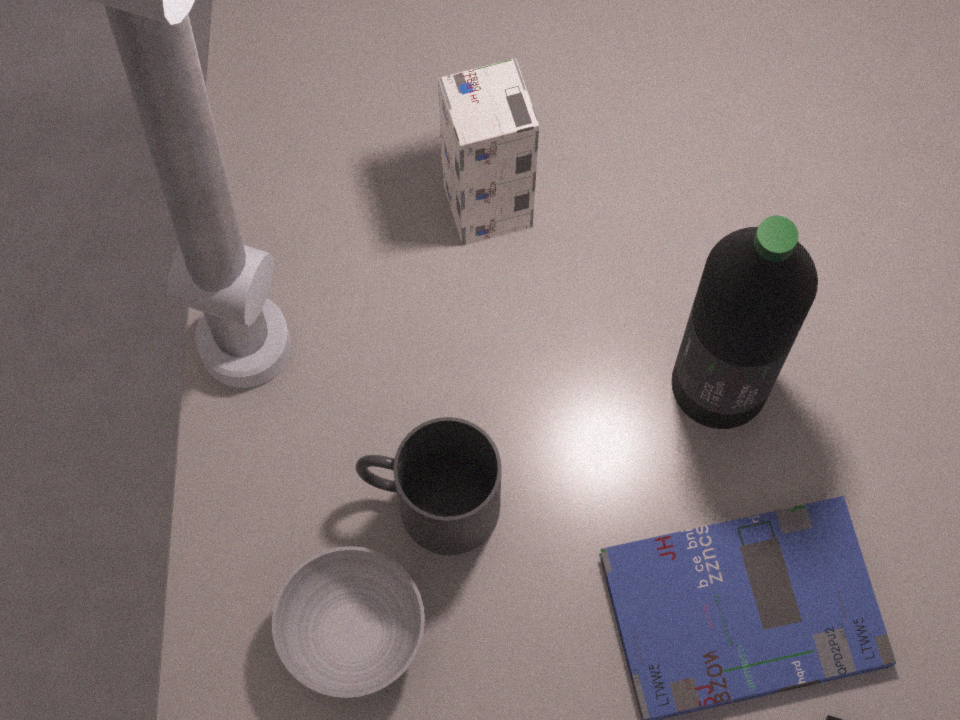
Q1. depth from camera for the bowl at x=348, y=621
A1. roughly 1.40 m

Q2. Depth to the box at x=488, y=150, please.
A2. roughly 1.37 m

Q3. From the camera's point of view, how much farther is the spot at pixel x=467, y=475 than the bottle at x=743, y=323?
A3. roughly 0.20 m

